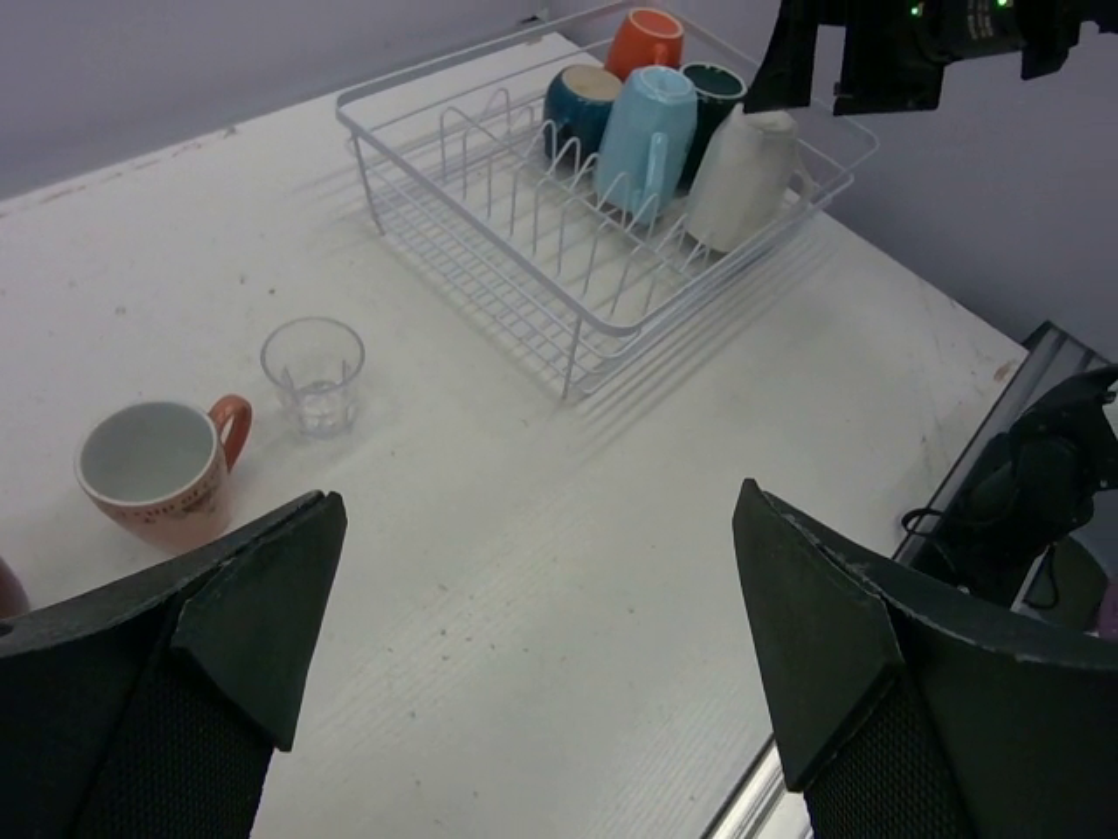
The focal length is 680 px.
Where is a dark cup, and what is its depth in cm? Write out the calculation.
Location: (580, 97)
Endpoints: (559, 154), (593, 66)
Span in pixels = sqrt((593 - 559)^2 + (154 - 66)^2) = 94 px
Real span: about 9.1 cm
Depth = focal length * real span / span in pixels = 680 * 9.1 / 94 = 65.8 cm
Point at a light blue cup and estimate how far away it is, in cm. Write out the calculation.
Location: (650, 130)
Endpoints: (607, 130), (685, 155)
Span in pixels = sqrt((685 - 607)^2 + (155 - 130)^2) = 82 px
Real span: about 7.4 cm
Depth = focal length * real span / span in pixels = 680 * 7.4 / 82 = 61.4 cm
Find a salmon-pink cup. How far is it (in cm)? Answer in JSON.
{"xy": [152, 464], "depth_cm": 37.9}
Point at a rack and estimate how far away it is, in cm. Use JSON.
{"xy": [476, 156], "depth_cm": 69.0}
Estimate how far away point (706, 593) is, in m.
0.471
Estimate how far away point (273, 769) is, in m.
0.363
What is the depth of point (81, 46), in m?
0.549
